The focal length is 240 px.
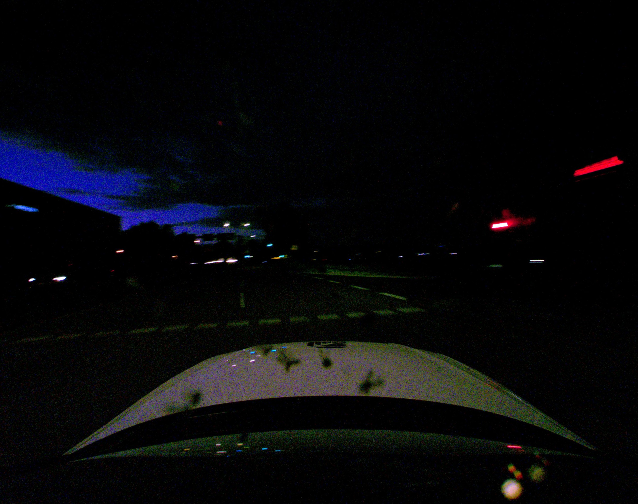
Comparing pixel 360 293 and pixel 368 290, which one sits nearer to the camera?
pixel 360 293

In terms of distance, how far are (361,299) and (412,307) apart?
1.72m

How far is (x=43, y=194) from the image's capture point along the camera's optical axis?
45.2m

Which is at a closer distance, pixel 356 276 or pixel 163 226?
pixel 356 276

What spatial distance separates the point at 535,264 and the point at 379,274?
9047mm

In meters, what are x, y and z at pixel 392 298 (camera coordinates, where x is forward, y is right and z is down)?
(7.62, 2.20, 1.51)

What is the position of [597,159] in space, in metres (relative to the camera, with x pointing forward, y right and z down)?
(3.95, 4.52, -1.48)

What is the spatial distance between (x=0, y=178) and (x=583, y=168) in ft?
215

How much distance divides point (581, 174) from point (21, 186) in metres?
67.9

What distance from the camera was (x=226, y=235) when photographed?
2167 inches

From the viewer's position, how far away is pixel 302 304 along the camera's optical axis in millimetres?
7581

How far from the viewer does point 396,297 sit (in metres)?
7.65

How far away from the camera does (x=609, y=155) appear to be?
396 cm

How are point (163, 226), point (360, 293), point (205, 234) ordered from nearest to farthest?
point (360, 293) → point (205, 234) → point (163, 226)

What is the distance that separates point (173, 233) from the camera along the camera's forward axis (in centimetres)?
6798

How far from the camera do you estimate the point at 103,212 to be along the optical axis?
206ft

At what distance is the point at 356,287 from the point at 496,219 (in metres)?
8.33

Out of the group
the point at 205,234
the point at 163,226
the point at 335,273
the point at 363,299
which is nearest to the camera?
the point at 363,299

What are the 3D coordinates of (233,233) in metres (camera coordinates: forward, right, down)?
(56.52, -21.32, -3.89)

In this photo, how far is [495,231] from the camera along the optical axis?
12143mm

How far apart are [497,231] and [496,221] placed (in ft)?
1.89

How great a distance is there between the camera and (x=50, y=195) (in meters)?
46.7
